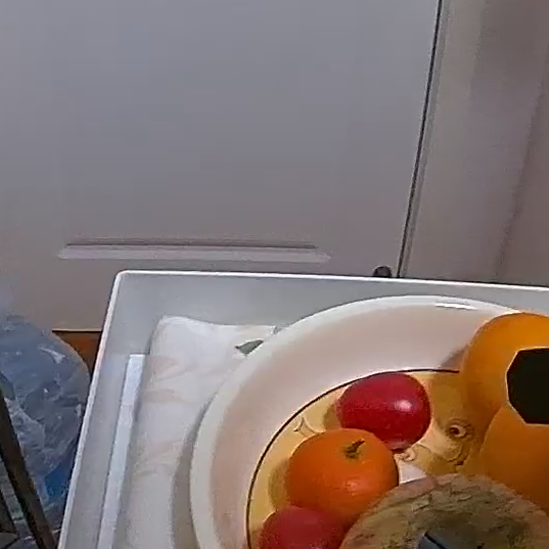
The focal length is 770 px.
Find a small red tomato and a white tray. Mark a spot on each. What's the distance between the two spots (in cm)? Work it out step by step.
Small red tomato: at (382, 404), depth ≈ 28.0 cm
White tray: at (218, 298), depth ≈ 32.7 cm
Offset across the image ≈ 7.5 cm
Depth offset = 32.7 - 28.0 = 4.7 cm
Distance = sqrt(offset across the image^2 + depth offset^2) = sqrt(7.5^2 + 4.7^2) = 8.9 cm
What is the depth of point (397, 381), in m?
0.285
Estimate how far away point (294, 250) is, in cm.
134.0
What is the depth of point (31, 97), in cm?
114.0
